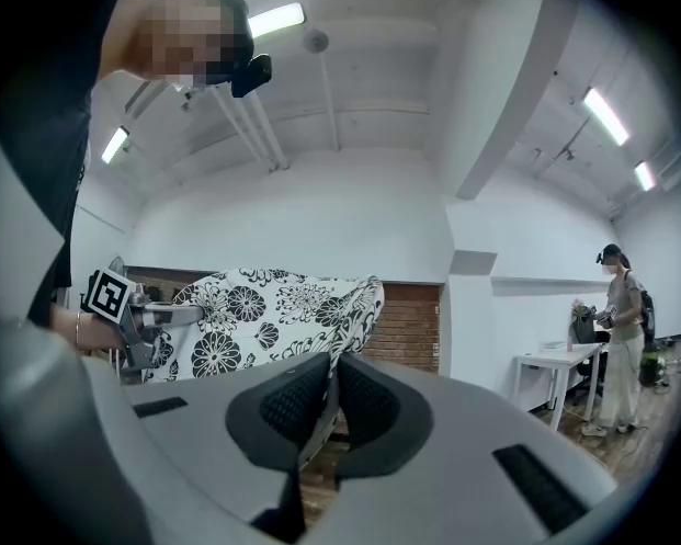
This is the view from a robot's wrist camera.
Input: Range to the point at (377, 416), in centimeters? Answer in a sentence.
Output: The distance between the lens and the point at (377, 416) is 6.3 centimeters.
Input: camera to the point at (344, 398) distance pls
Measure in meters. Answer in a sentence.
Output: Along the camera's viewing axis, the point at (344, 398) is 0.092 meters out.
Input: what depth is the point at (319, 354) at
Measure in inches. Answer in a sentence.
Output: The depth of the point at (319, 354) is 3.9 inches.
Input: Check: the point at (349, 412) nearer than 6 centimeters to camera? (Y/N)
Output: N.
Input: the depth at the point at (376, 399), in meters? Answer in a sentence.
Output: In camera coordinates, the point at (376, 399) has a depth of 0.065 meters.
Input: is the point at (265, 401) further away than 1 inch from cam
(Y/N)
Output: Y.
